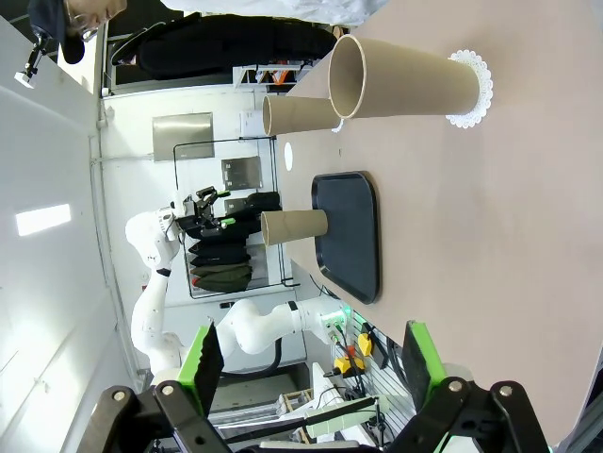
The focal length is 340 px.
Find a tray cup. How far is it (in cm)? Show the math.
Pixel: (294, 227)
Endpoints: (293, 210), (295, 239)
Size in the image = sqrt((295 - 293)^2 + (239 - 210)^2) = 29 px
True size ≈ 7.1 cm
Depth = focal length * true size / size in the image = 340 * 7.1 / 29 = 83.2 cm
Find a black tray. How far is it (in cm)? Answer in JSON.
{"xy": [348, 235], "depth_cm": 74.4}
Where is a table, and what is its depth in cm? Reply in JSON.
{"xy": [509, 235], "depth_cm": 32.7}
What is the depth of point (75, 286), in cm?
284.5
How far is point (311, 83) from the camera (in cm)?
83.8
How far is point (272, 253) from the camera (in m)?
4.634
